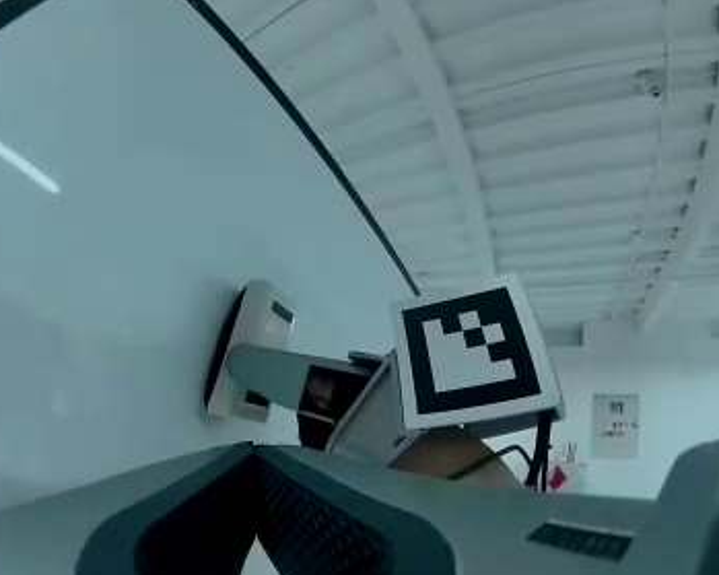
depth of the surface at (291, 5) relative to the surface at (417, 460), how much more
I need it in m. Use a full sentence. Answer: The camera's distance to the surface at (291, 5) is greater than its distance to the surface at (417, 460) by 0.97 meters.
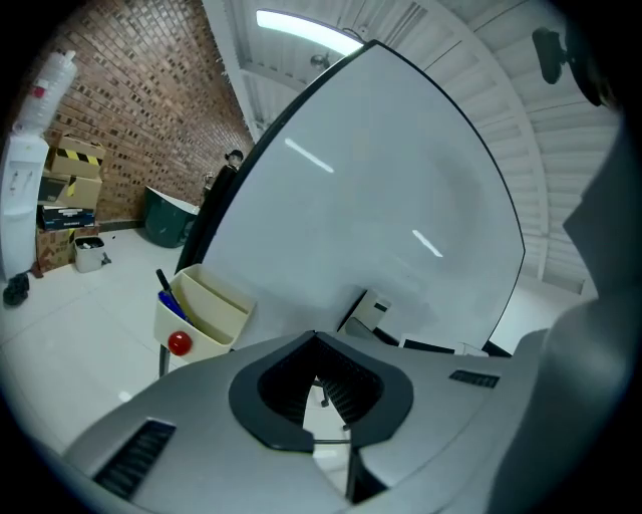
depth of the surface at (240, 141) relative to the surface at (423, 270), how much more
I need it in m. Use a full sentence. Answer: The camera's distance to the surface at (240, 141) is greater than its distance to the surface at (423, 270) by 2.45 meters.
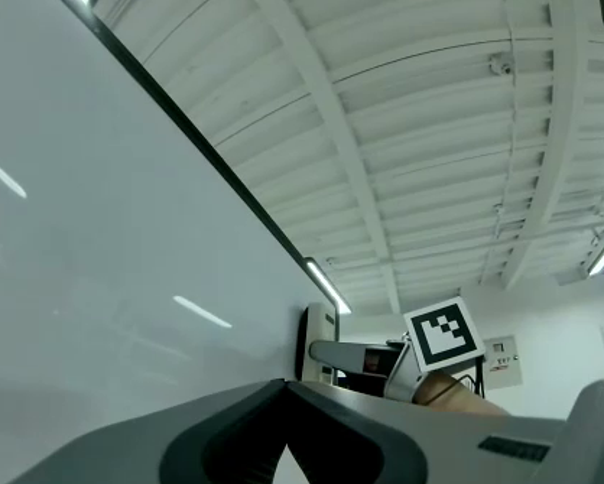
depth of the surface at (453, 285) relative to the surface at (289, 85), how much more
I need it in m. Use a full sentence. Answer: The camera's distance to the surface at (453, 285) is greater than its distance to the surface at (289, 85) by 1.54 meters.
